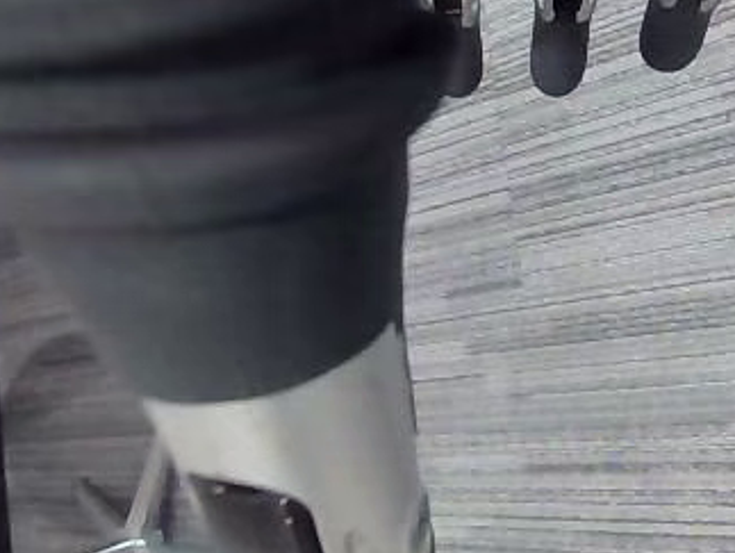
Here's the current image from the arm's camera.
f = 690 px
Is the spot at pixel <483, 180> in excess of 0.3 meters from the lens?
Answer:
yep
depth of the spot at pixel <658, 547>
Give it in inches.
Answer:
approximately 21.8 inches
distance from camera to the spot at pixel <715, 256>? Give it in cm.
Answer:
approximately 53.1 centimeters
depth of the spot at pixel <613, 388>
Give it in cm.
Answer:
approximately 58.1 centimeters
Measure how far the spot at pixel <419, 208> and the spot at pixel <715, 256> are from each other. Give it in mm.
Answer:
approximately 303 millimeters
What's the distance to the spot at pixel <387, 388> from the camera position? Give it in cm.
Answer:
approximately 8.0 centimeters
